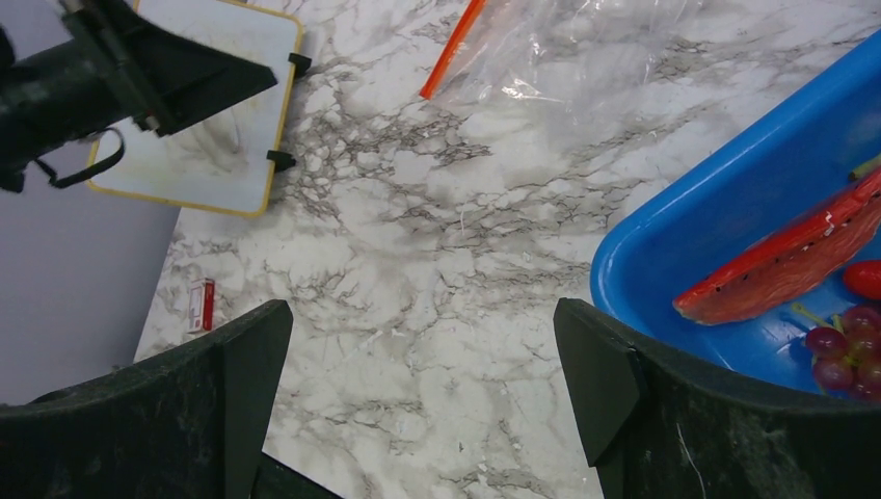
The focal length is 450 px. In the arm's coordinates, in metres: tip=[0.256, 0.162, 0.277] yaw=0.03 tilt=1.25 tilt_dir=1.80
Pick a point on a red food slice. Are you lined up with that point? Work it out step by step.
Red food slice: pixel (791, 260)
Spot straight below the gripper: (596, 362)
Gap right in the image ≈ 0.136 m
Gap up in the image ≈ 0.051 m
Image right, in the arm's axes = (cos(yaw), sin(yaw)) = (cos(0.03), sin(0.03)) = (1.000, 0.030)
Image up, in the arm's axes = (-sin(yaw), cos(yaw)) = (-0.030, 1.000)
Move = gap right * image right + gap up * image up = 0.136 * (1.000, 0.030) + 0.051 * (-0.030, 1.000) = (0.134, 0.055) m
New position = tip + move = (0.256, 0.162) + (0.134, 0.055) = (0.390, 0.217) m
Distance to move = sqrt(0.134^2 + 0.055^2) = 0.145 m
Lined up (within 0.02 m)? 0.145 >= 0.02, so no
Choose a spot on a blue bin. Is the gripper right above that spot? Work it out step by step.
Blue bin: pixel (781, 166)
Spot straight below the gripper: (596, 362)
Gap right in the image ≈ 0.135 m
Gap up in the image ≈ 0.094 m
Image right, in the arm's axes = (cos(yaw), sin(yaw)) = (cos(0.03), sin(0.03)) = (1.000, 0.030)
Image up, in the arm's axes = (-sin(yaw), cos(yaw)) = (-0.030, 1.000)
Move = gap right * image right + gap up * image up = 0.135 * (1.000, 0.030) + 0.094 * (-0.030, 1.000) = (0.132, 0.098) m
New position = tip + move = (0.256, 0.162) + (0.132, 0.098) = (0.388, 0.260) m
Distance to move = sqrt(0.132^2 + 0.098^2) = 0.164 m
Lined up (within 0.02 m)? 0.164 >= 0.02, so no
